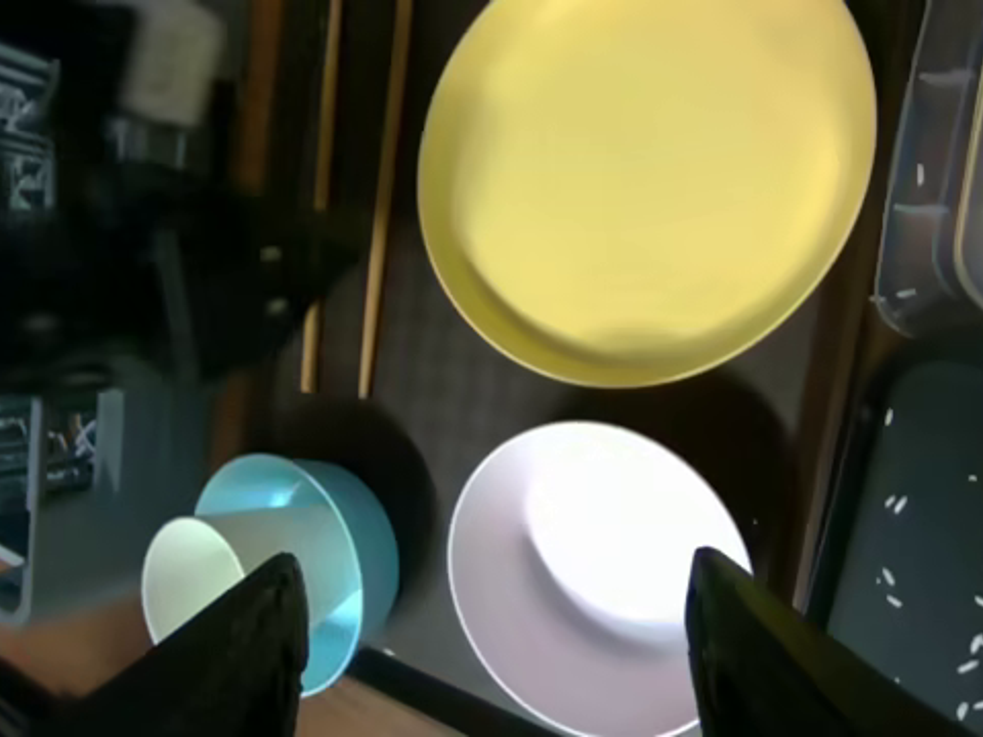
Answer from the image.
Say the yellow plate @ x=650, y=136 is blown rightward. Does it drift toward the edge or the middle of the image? the edge
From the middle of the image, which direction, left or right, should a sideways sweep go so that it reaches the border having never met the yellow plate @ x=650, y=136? left
